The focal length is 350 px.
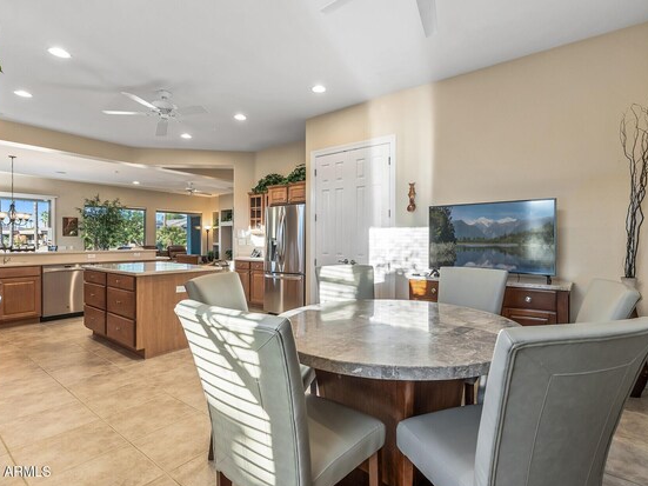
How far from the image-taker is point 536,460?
853 millimetres

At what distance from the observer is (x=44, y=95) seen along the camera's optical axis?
425 cm

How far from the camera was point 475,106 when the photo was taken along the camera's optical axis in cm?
343

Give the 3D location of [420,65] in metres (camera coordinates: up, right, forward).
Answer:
(1.74, 0.95, 3.33)

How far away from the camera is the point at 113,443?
6.91ft

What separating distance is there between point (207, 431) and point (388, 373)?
1.62 meters

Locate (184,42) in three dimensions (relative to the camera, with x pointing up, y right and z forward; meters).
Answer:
(1.74, -1.21, 3.07)

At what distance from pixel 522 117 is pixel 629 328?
2.99 metres

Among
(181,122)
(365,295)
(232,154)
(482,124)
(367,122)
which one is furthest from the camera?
(232,154)

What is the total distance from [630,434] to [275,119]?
16.0ft

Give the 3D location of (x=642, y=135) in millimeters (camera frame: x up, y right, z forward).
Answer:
(856, 2551, 2616)

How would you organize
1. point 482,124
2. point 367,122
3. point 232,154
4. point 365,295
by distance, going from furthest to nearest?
point 232,154 → point 367,122 → point 482,124 → point 365,295

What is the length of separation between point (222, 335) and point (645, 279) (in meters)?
3.23

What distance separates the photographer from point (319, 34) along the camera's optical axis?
287 cm

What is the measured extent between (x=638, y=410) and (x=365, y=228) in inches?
115

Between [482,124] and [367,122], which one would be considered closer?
[482,124]

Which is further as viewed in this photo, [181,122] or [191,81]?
[181,122]

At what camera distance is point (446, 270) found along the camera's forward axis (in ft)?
8.39

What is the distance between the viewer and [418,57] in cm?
318

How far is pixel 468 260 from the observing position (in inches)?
126

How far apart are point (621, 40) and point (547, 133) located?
0.85 meters

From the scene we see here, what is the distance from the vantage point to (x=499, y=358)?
30.6 inches
